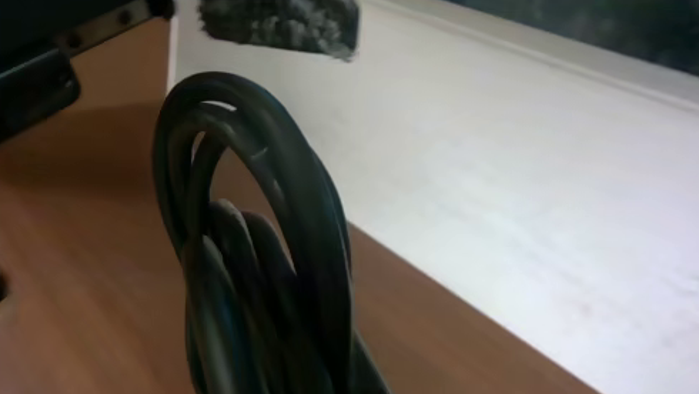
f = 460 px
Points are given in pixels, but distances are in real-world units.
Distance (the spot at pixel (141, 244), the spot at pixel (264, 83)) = 0.39 meters.
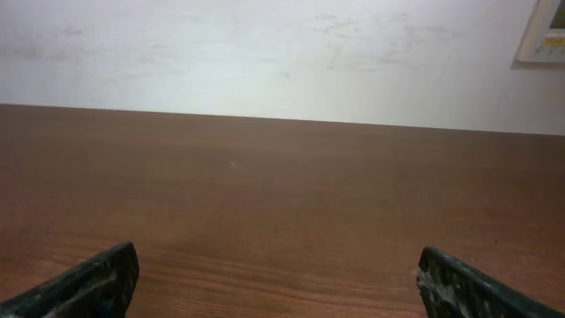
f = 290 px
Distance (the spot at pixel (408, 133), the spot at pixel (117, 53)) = 0.63 meters.
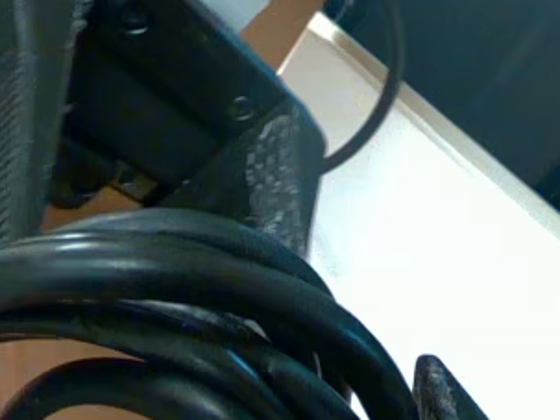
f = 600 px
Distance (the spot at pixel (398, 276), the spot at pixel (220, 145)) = 0.65 meters.
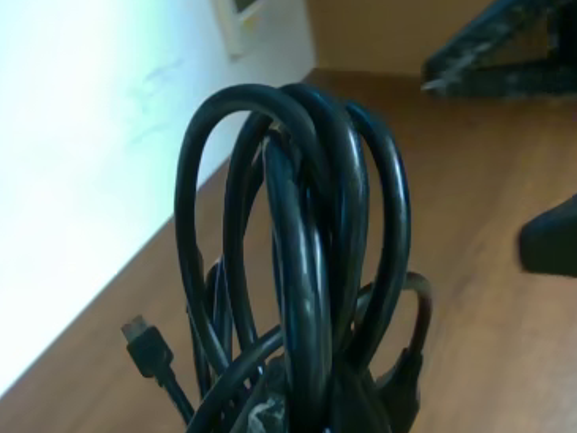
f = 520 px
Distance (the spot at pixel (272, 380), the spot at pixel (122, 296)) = 0.61 meters.
